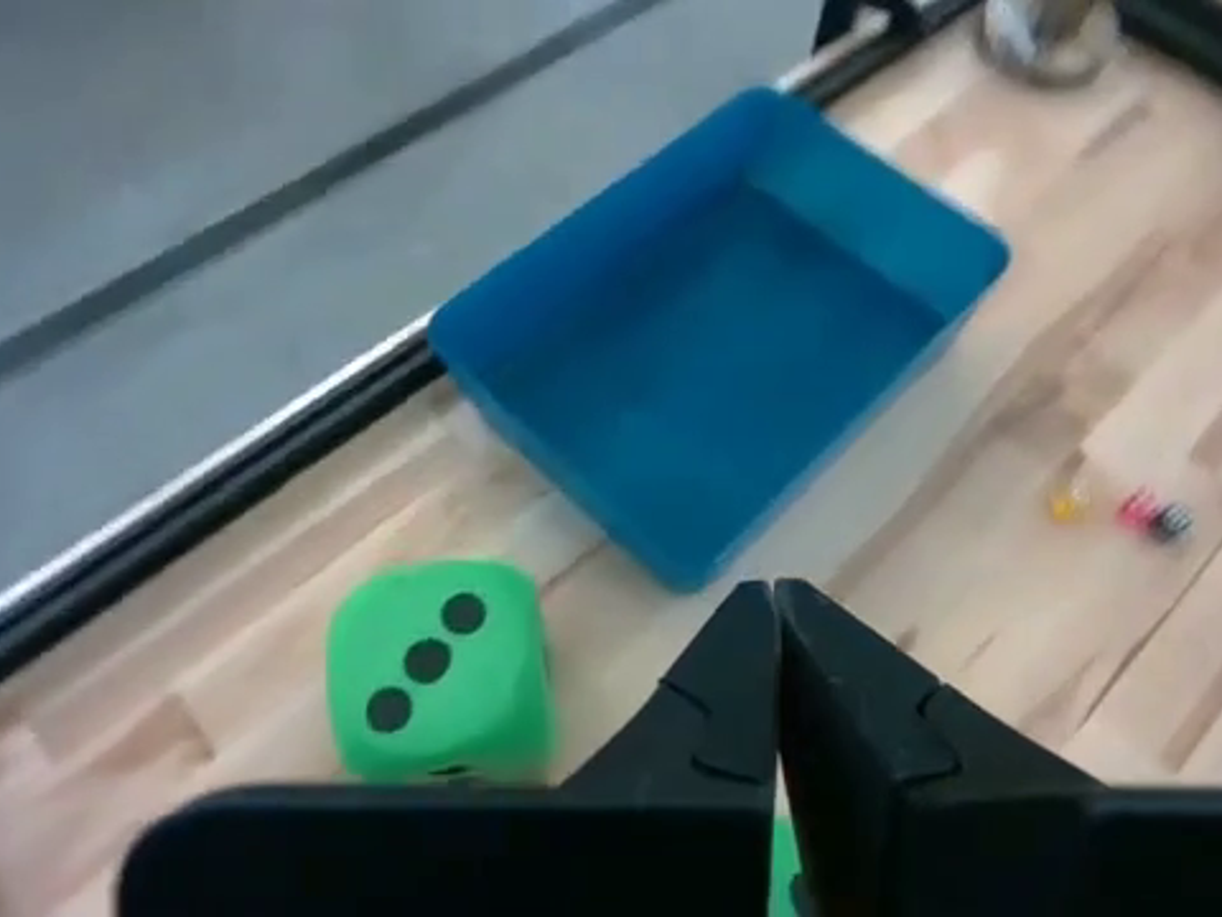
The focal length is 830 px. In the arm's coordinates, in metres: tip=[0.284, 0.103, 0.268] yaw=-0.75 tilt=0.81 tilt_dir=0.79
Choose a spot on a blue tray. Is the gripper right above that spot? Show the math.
Blue tray: at (683, 345)
Spot straight below the gripper: (708, 793)
Error right in the image ≈ -0.011 m
Error up in the image ≈ 0.240 m
Image right, in the arm's axes = (cos(yaw), sin(yaw)) = (cos(-0.75), sin(-0.75)) = (0.732, -0.682)
Image up, in the arm's axes = (-sin(yaw), cos(yaw)) = (0.682, 0.732)
Move = error right × image right + error up × image up = -0.011 × (0.732, -0.682) + 0.240 × (0.682, 0.732) = (0.156, 0.183) m
Goal = tip + move = (0.284, 0.103) + (0.156, 0.183) = (0.440, 0.286) m
Length of the move = √(0.156² + 0.183²) = 0.240 m
Lined up (within 0.02 m)? 0.240 ≥ 0.02, so no
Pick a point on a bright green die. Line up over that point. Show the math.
Bright green die: at (434, 661)
Spot straight below the gripper: (708, 793)
Error right in the image ≈ -0.106 m
Error up in the image ≈ 0.041 m
Image right, in the arm's axes = (cos(yaw), sin(yaw)) = (cos(-0.75), sin(-0.75)) = (0.732, -0.682)
Image up, in the arm's axes = (-sin(yaw), cos(yaw)) = (0.682, 0.732)
Move = error right × image right + error up × image up = -0.106 × (0.732, -0.682) + 0.041 × (0.682, 0.732) = (-0.050, 0.102) m
Goal = tip + move = (0.284, 0.103) + (-0.050, 0.102) = (0.234, 0.205) m
Length of the move = √((-0.050)² + 0.102²) = 0.114 m
Lined up to begin with (within 0.02 m)? 0.114 ≥ 0.02, so no
